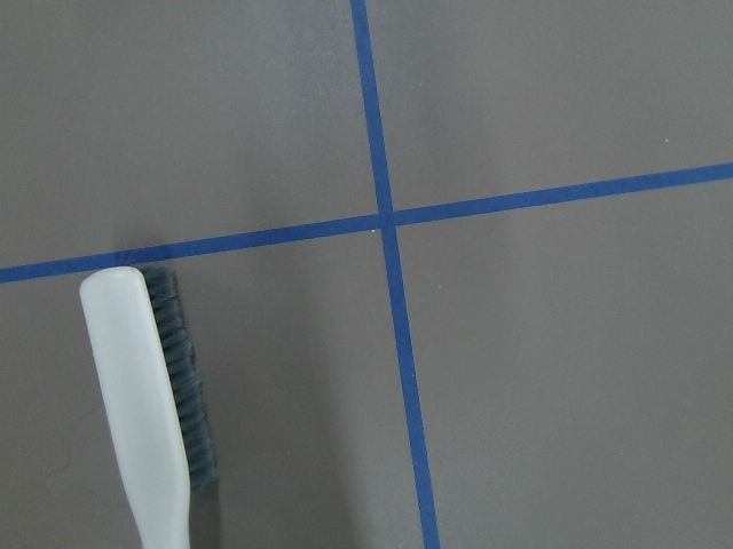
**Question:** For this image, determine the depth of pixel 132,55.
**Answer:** approx. 35.7 centimetres

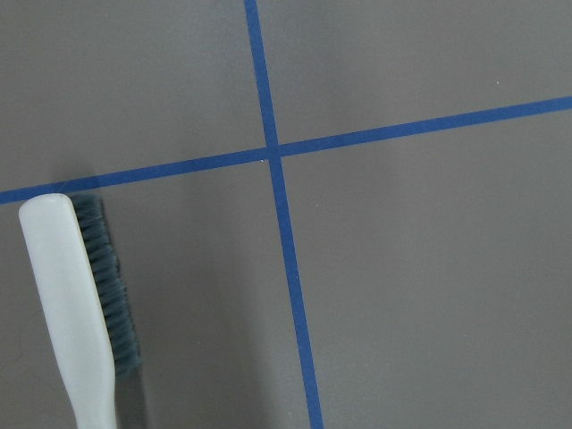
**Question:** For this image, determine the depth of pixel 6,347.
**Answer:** approx. 33.5 centimetres

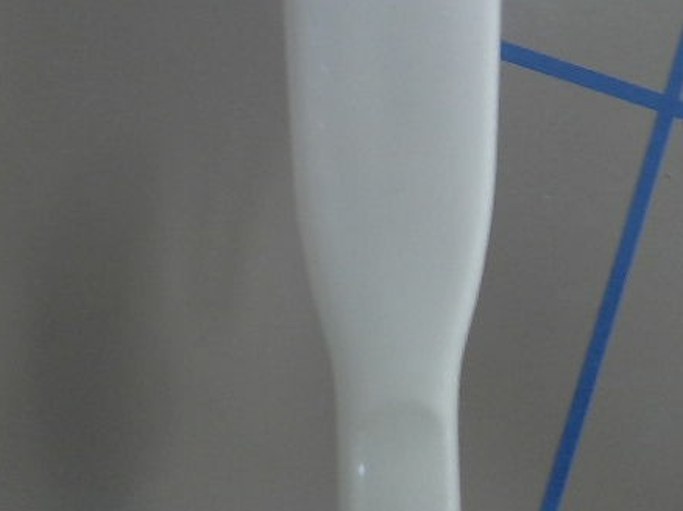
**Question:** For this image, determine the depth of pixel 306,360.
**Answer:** approx. 38.3 centimetres

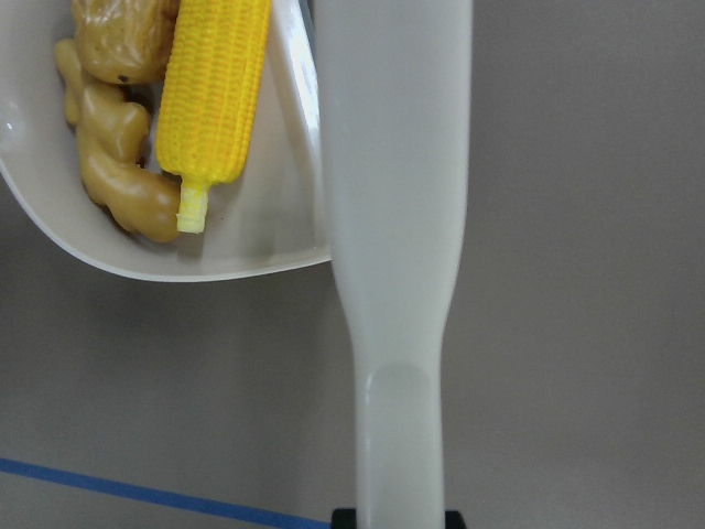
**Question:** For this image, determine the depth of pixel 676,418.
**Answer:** approx. 30.3 centimetres

